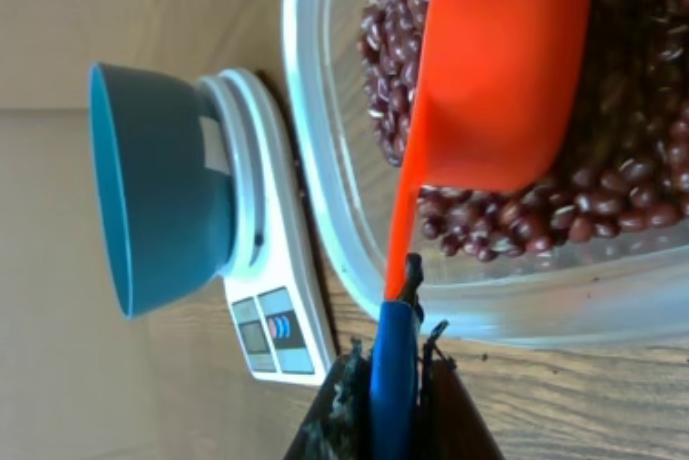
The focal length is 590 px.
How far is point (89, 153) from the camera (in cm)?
106.3
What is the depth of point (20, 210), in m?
1.002
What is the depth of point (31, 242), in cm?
100.9
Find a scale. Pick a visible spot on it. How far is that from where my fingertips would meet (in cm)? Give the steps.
Where the fingertips would meet: at (412, 389), depth ≈ 9.5 cm
Scale: at (269, 273), depth ≈ 37.7 cm
Ahead = object depth − fingertip depth = 37.7 − 9.5 = 28.2 cm
Right of the fingertips ≈ -9.1 cm
Down from the fingertips ≈ 3.0 cm
Distance = √(ahead² + right² + down²) = √(28.2² + (-9.1)² + 3.0²) = 29.8 cm
